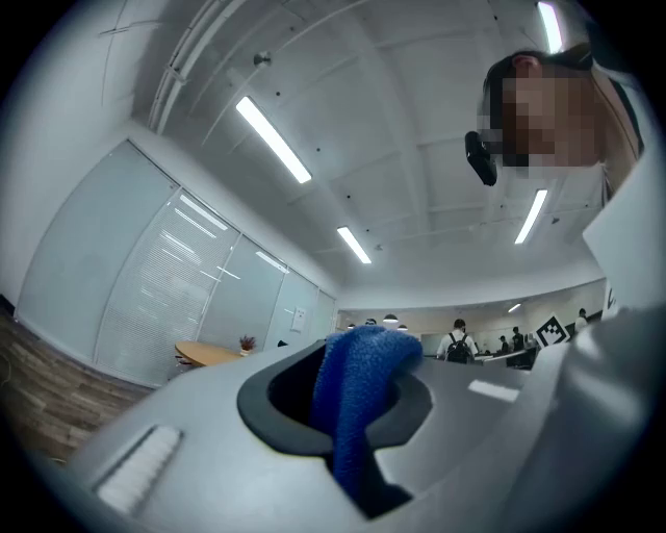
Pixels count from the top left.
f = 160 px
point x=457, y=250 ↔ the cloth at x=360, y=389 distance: 460 cm.
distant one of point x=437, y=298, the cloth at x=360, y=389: Point x=437, y=298.
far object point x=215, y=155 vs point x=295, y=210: Point x=295, y=210.
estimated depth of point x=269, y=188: 279 cm.
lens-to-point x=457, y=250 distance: 331 cm.
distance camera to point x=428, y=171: 222 cm.
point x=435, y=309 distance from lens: 319 cm.
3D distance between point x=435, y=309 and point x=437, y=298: 29 cm.
